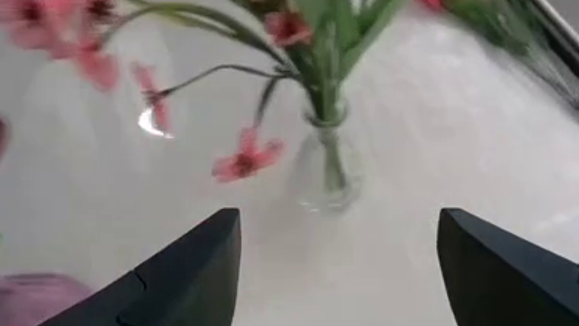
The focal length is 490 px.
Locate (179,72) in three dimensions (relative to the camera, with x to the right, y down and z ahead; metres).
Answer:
(-0.131, -0.107, 0.585)

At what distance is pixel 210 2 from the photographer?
0.636 meters

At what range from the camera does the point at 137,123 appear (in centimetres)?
55.6

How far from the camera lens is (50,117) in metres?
0.569

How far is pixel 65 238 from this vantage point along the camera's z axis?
1.638ft

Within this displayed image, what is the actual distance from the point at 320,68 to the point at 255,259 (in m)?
0.221

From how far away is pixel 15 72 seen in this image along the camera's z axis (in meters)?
0.605

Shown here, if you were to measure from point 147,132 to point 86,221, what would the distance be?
4.49 inches

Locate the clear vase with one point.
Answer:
(323, 170)

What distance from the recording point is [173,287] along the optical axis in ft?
0.229

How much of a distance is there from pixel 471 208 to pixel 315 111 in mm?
215

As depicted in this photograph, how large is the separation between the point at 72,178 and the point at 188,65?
182 millimetres

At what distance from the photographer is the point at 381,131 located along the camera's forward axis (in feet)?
1.730

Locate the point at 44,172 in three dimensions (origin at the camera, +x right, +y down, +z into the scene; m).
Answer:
(-0.265, 0.010, 0.537)

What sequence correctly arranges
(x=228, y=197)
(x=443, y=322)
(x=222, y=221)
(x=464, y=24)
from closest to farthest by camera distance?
(x=222, y=221)
(x=443, y=322)
(x=228, y=197)
(x=464, y=24)

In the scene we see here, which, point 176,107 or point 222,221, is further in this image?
point 176,107

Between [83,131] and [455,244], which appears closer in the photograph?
[455,244]

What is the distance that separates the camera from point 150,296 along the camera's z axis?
0.220 ft
